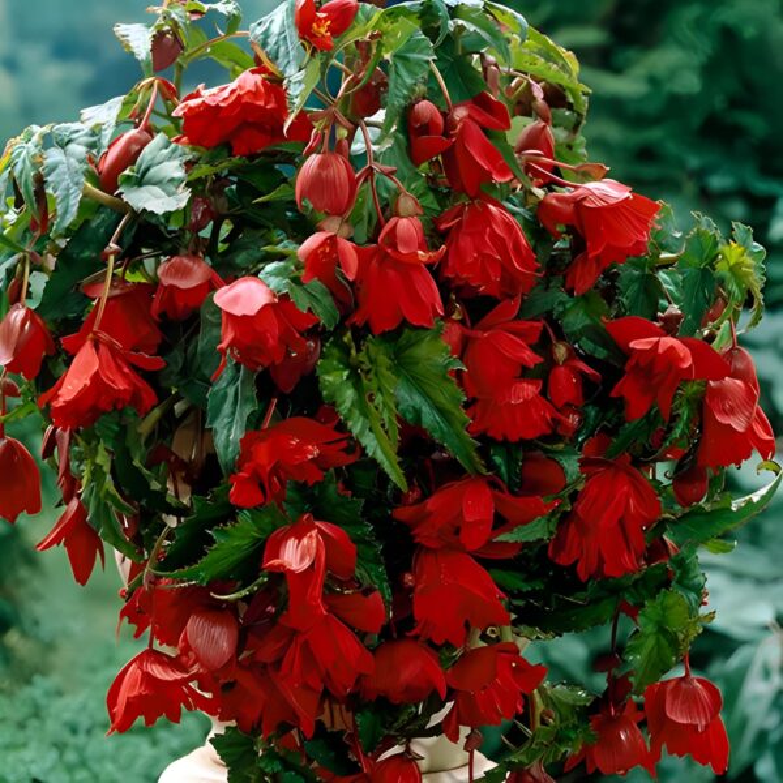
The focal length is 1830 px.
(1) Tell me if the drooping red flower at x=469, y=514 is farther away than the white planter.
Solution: no
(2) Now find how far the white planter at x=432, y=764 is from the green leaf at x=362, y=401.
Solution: 36.9 centimeters
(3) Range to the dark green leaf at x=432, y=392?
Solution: 99.6 centimeters
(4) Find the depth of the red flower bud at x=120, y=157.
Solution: 107.5 centimeters
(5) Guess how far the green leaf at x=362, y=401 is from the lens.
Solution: 98.7 centimeters
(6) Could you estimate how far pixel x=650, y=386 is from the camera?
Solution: 105.1 centimeters
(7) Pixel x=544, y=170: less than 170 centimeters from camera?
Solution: yes
